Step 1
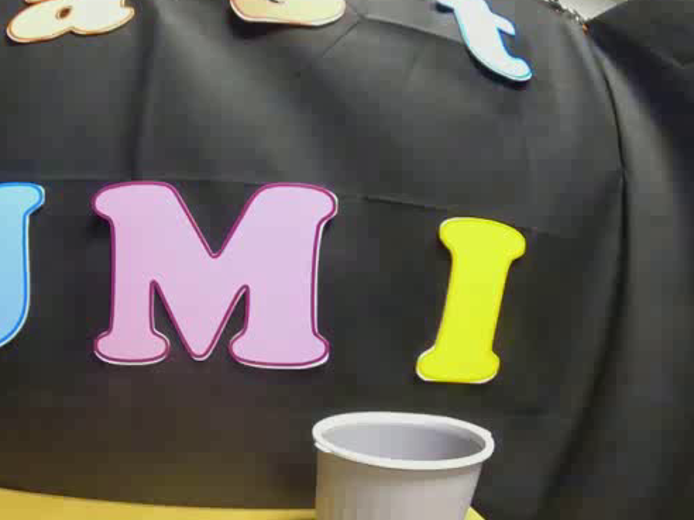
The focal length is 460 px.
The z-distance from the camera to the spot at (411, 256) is 0.828 m.
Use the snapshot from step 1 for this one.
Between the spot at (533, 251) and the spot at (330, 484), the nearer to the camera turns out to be the spot at (330, 484).
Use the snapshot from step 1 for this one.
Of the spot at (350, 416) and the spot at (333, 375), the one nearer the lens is the spot at (350, 416).
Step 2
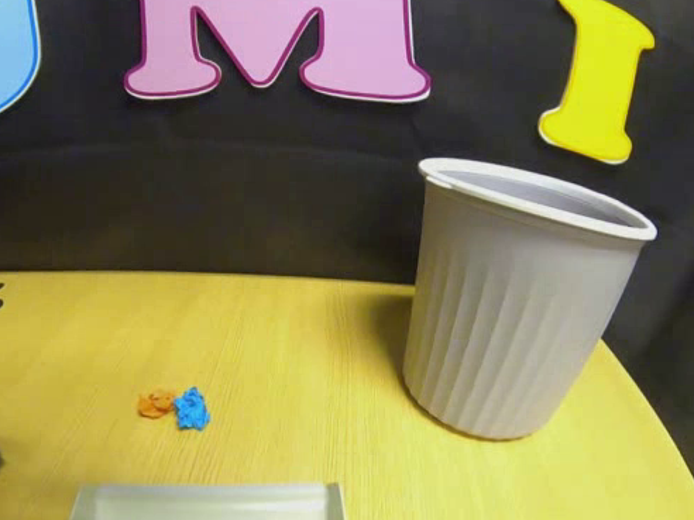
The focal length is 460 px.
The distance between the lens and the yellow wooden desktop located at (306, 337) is 0.570 m.
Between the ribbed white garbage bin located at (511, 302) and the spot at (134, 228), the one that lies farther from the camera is the spot at (134, 228).
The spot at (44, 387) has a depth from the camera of 0.411 m.
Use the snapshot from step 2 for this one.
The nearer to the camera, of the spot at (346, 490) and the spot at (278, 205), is the spot at (346, 490).
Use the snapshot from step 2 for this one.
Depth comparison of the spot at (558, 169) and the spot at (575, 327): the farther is the spot at (558, 169).
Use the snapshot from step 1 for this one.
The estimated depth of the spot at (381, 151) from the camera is 0.826 m.
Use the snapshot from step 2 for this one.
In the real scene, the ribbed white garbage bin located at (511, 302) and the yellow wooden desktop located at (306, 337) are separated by 0.298 m, point to point.
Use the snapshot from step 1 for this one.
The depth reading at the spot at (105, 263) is 0.692 m.
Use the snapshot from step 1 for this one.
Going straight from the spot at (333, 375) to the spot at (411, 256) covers 0.283 m.
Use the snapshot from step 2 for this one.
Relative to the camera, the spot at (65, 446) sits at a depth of 0.330 m.
